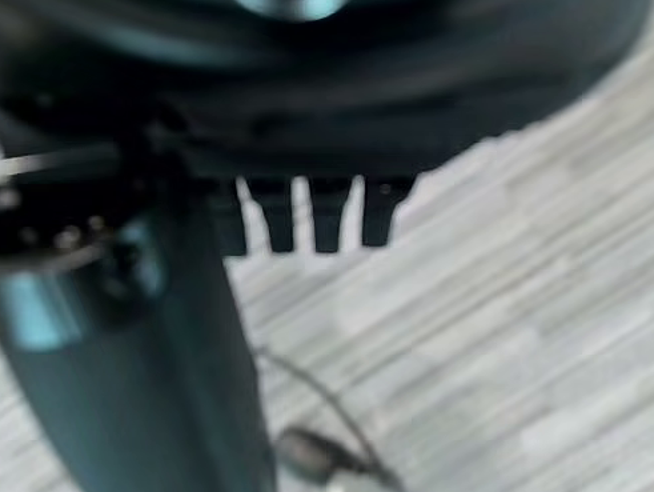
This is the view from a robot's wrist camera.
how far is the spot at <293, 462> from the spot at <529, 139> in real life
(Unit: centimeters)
59.9 cm
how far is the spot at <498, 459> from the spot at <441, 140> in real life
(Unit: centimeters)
65.1 cm
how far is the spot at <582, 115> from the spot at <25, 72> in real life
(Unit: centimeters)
74.2 cm
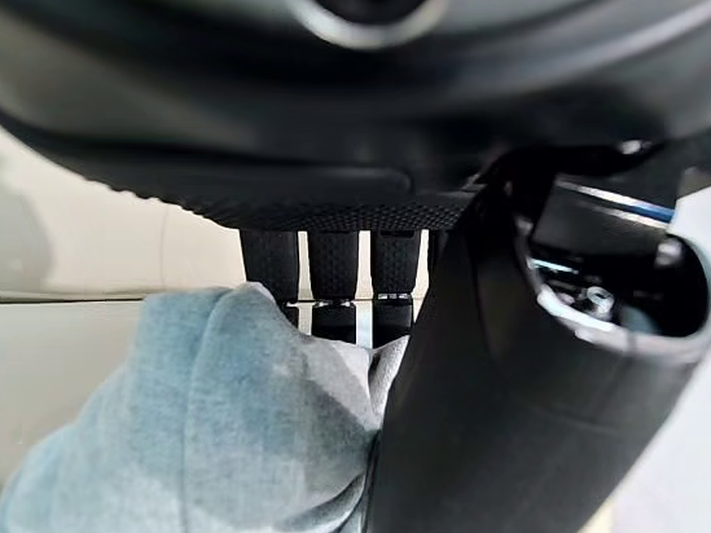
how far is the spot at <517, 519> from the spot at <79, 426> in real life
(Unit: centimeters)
9.7 cm
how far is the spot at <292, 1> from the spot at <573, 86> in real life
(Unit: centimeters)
3.2 cm
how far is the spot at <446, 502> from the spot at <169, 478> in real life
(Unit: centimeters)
5.4 cm
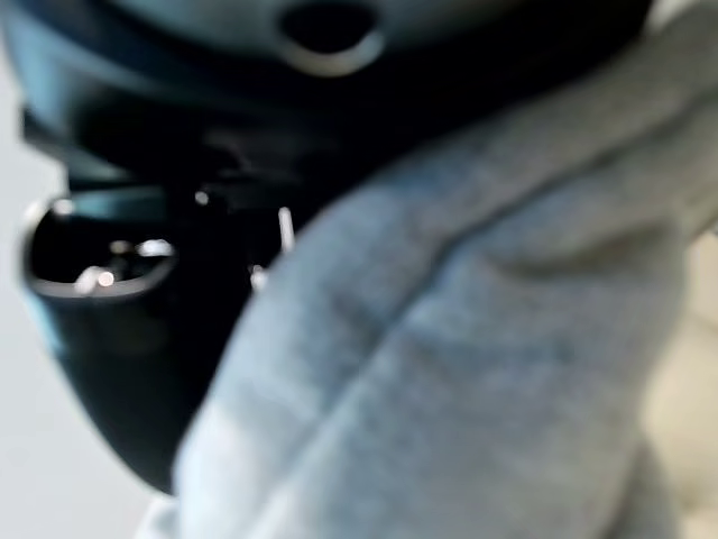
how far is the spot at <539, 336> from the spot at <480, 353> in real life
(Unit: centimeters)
1.0 cm
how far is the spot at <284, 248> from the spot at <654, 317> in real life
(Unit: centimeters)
7.3 cm
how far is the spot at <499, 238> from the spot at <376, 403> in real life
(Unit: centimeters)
3.4 cm
